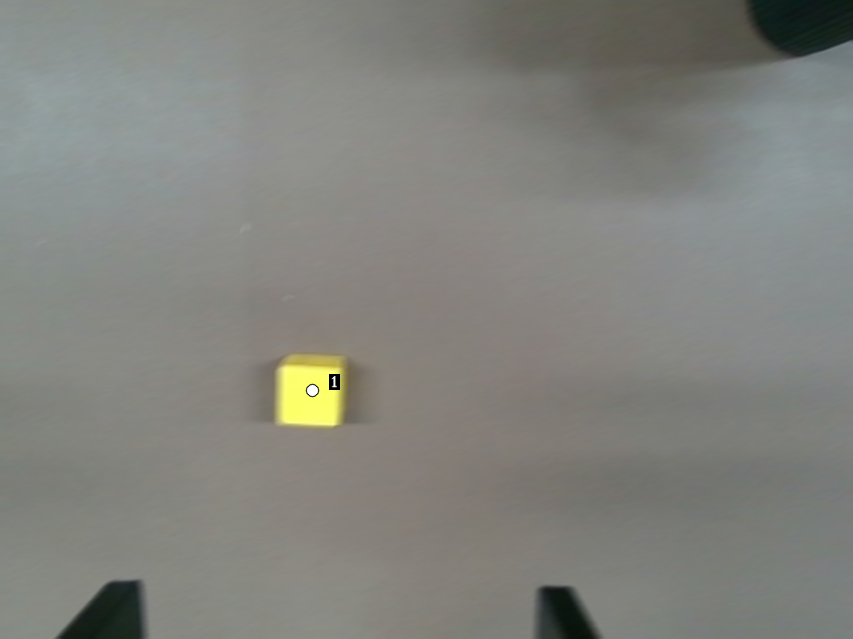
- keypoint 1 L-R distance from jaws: Left 5cm
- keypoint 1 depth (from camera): 54cm
